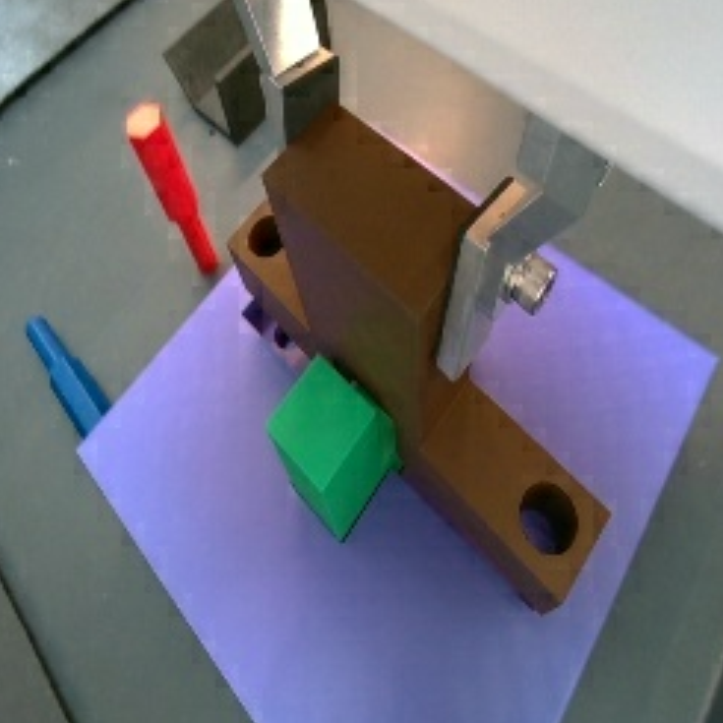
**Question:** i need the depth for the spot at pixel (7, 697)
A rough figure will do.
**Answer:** Roughly 22 cm from the viewpoint.

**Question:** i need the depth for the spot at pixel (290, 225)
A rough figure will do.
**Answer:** 16 cm from the camera.

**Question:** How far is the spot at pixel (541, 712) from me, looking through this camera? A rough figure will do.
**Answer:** I'd say 18 cm.

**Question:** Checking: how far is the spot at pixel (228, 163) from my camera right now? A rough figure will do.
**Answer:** Looks like 39 cm.

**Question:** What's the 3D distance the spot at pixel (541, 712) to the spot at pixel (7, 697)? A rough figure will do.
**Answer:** Roughly 25 cm.

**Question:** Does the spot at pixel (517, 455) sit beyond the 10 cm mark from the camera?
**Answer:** Yes.

